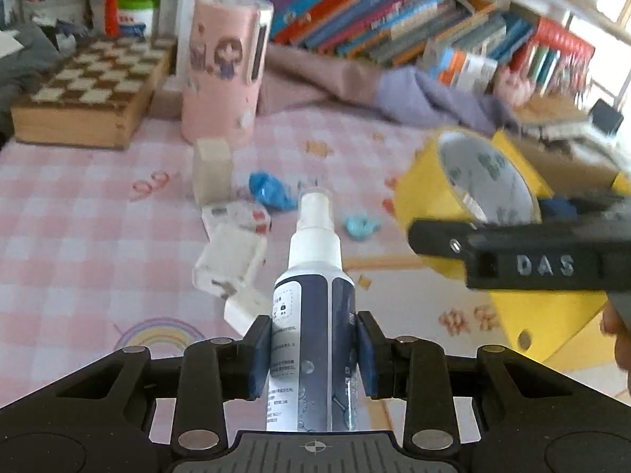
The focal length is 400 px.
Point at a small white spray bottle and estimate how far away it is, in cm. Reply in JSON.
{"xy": [314, 358], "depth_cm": 12.0}
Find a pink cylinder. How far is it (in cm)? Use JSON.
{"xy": [230, 28], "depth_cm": 34.3}
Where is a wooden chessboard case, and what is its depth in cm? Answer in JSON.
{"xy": [94, 102], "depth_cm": 36.5}
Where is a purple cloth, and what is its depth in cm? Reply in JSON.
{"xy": [409, 98], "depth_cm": 59.0}
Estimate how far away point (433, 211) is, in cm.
19.3
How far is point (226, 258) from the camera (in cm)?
28.8
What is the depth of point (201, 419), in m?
0.07
